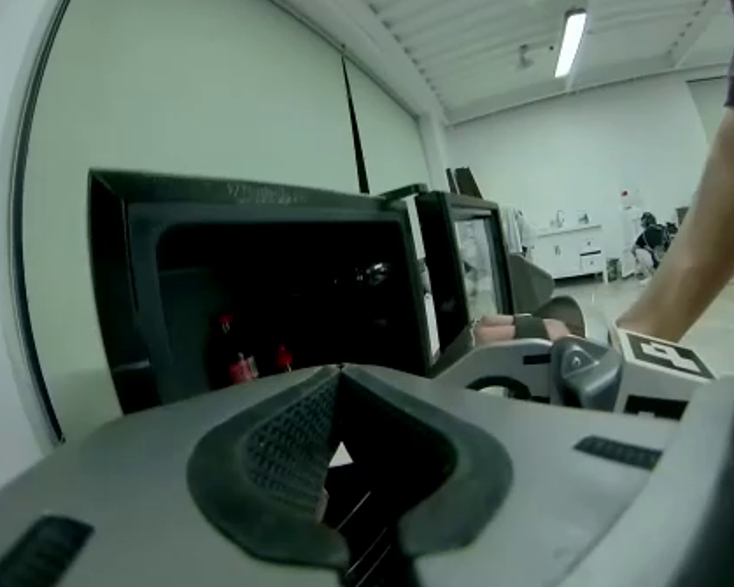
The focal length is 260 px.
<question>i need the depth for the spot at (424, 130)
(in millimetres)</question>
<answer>3154 millimetres</answer>
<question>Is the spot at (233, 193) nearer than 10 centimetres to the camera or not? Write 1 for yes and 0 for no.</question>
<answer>0</answer>
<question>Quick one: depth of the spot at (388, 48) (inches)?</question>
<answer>71.2 inches</answer>
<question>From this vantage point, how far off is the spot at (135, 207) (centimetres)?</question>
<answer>10.8 centimetres</answer>
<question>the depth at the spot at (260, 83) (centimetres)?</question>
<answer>93.3 centimetres</answer>
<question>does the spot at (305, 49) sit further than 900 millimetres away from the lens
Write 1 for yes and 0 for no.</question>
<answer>1</answer>
